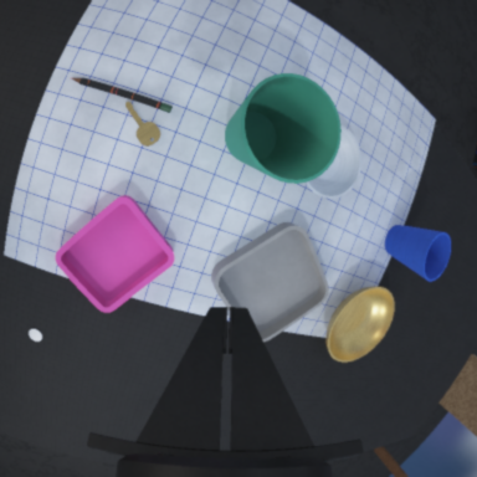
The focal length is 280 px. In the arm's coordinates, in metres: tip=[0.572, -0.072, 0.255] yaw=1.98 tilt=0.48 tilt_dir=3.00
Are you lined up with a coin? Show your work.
Coin: pixel (35, 334)
Going straight down, the gripper lands at: (184, 222)
Offset right in the image ≈ -0.212 m
Offset up in the image ≈ -0.140 m
Image right, in the arm's axes = (cos(yaw), sin(yaw)) = (cos(1.98), sin(1.98)) = (-0.398, 0.917)
Image up, in the arm's axes = (-sin(yaw), cos(yaw)) = (-0.917, -0.398)
Move = offset right × image right + offset up × image up = -0.212 × (-0.398, 0.917) + (-0.140) × (-0.917, -0.398) = (0.213, -0.139) m
New position = tip + move = (0.572, -0.072) + (0.213, -0.139) = (0.785, -0.211) m
Distance to move = √(0.213² + (-0.139)²) = 0.254 m
Lined up (within 0.02 m)? 0.254 ≥ 0.02, so no
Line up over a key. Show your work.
Key: pixel (144, 128)
Going straight down, the gripper lands at: (184, 222)
Offset right in the image ≈ -0.043 m
Offset up in the image ≈ 0.104 m
Image right, in the arm's axes = (cos(yaw), sin(yaw)) = (cos(1.98), sin(1.98)) = (-0.398, 0.917)
Image up, in the arm's axes = (-sin(yaw), cos(yaw)) = (-0.917, -0.398)
Move = offset right × image right + offset up × image up = -0.043 × (-0.398, 0.917) + 0.104 × (-0.917, -0.398) = (-0.078, -0.081) m
New position = tip + move = (0.572, -0.072) + (-0.078, -0.081) = (0.494, -0.153) m
Distance to move = √((-0.078)² + (-0.081)²) = 0.112 m
Already lined up (within 0.02 m)? 0.112 ≥ 0.02, so no
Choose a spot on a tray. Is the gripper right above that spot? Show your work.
Tray: pixel (116, 255)
Going straight down, the gripper lands at: (184, 222)
Offset right in the image ≈ -0.081 m
Offset up in the image ≈ -0.033 m
Image right, in the arm's axes = (cos(yaw), sin(yaw)) = (cos(1.98), sin(1.98)) = (-0.398, 0.917)
Image up, in the arm's axes = (-sin(yaw), cos(yaw)) = (-0.917, -0.398)
Move = offset right × image right + offset up × image up = -0.081 × (-0.398, 0.917) + (-0.033) × (-0.917, -0.398) = (0.062, -0.061) m
New position = tip + move = (0.572, -0.072) + (0.062, -0.061) = (0.634, -0.133) m
Distance to move = √(0.062² + (-0.061)²) = 0.087 m
Lined up (within 0.02 m)? 0.087 ≥ 0.02, so no
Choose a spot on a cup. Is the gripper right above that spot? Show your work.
Cup: pixel (286, 129)
Going straight down, the gripper lands at: (184, 222)
Offset right in the image ≈ 0.106 m
Offset up in the image ≈ 0.107 m
Image right, in the arm's axes = (cos(yaw), sin(yaw)) = (cos(1.98), sin(1.98)) = (-0.398, 0.917)
Image up, in the arm's axes = (-sin(yaw), cos(yaw)) = (-0.917, -0.398)
Move = offset right × image right + offset up × image up = 0.106 × (-0.398, 0.917) + 0.107 × (-0.917, -0.398) = (-0.140, 0.055) m
New position = tip + move = (0.572, -0.072) + (-0.140, 0.055) = (0.432, -0.017) m
Distance to move = √((-0.140)² + 0.055²) = 0.150 m
Lined up (within 0.02 m)? 0.150 ≥ 0.02, so no
